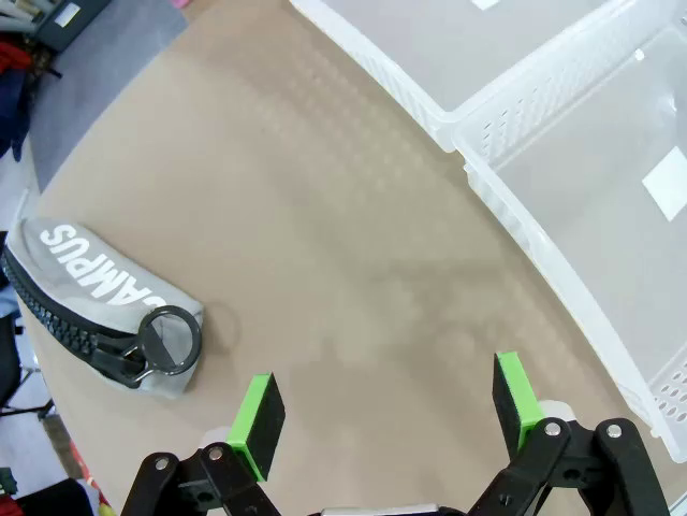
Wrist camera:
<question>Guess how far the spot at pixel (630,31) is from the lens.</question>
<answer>The depth is 18.2cm.</answer>
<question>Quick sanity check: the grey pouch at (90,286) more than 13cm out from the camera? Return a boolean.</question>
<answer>true</answer>
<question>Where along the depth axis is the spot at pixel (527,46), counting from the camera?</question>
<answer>It's about 23.4cm away.</answer>
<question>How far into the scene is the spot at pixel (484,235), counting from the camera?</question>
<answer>Somewhere near 23.4cm.</answer>
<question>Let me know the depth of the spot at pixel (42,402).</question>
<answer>Approximately 146.5cm.</answer>
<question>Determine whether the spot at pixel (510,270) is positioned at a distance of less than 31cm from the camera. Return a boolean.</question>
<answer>true</answer>
